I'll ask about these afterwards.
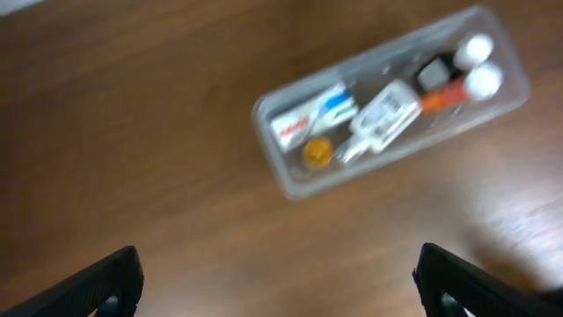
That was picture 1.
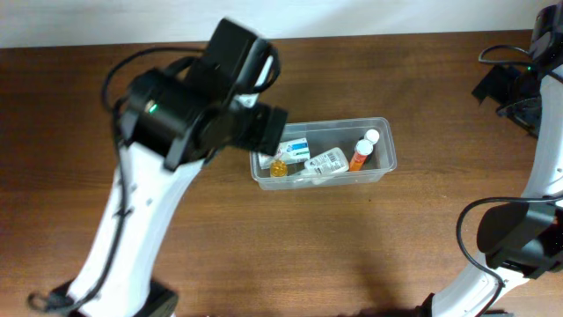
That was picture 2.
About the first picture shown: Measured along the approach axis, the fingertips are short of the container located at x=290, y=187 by 31.1 cm.
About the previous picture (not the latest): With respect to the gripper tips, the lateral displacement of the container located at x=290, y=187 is 1.4 cm to the right.
